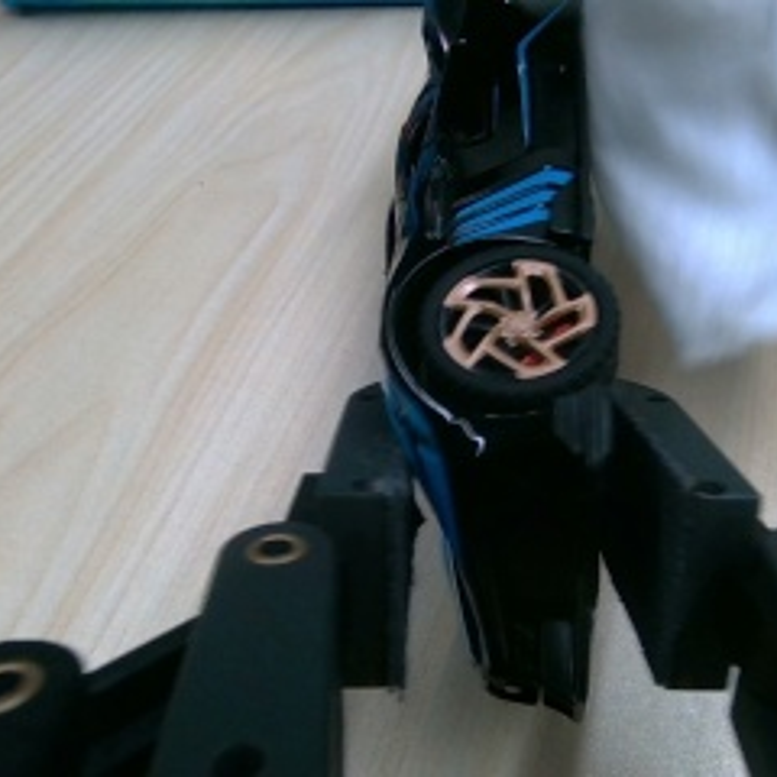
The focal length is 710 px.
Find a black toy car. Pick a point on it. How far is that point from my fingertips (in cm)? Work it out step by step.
Where the fingertips would meet: at (503, 435), depth ≈ 11.4 cm
Black toy car: at (496, 315), depth ≈ 8.2 cm
Forward = object depth − fingertip depth = 8.2 − 11.4 = -3.2 cm
Right of the fingertips ≈ -0.3 cm
Down from the fingertips ≈ -1.6 cm
Distance = √(forward² + right² + down²) = √((-3.2)² + (-0.3)² + (-1.6)²) = 3.6 cm
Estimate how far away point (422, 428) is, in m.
0.079
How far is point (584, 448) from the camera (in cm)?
7.7
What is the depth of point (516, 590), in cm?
8.0
